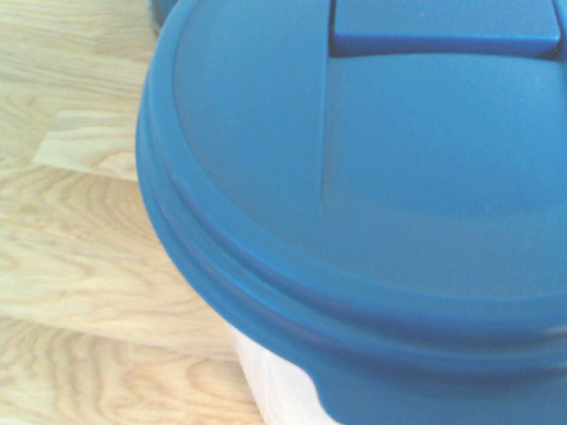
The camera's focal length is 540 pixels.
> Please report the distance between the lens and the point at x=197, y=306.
It's about 28.7cm away.
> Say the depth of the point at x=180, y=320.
Close to 28.6cm.
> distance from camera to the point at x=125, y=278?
Close to 29.6cm.
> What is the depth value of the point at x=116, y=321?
28.4cm or so.
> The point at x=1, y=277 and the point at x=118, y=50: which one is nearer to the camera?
The point at x=1, y=277 is closer.
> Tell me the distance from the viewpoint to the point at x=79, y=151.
33.3cm from the camera.
